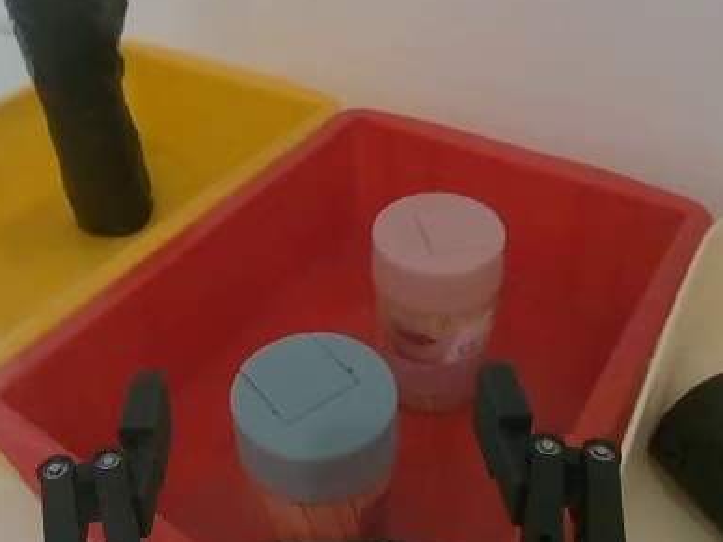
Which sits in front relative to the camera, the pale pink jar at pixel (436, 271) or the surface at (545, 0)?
The pale pink jar at pixel (436, 271).
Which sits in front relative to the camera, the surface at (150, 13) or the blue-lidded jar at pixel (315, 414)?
The blue-lidded jar at pixel (315, 414).
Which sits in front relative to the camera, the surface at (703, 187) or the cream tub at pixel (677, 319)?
The cream tub at pixel (677, 319).
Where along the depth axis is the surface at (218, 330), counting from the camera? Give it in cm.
33.1 cm.
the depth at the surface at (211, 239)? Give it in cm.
30.8 cm.
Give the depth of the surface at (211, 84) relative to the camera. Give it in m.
0.419 m.
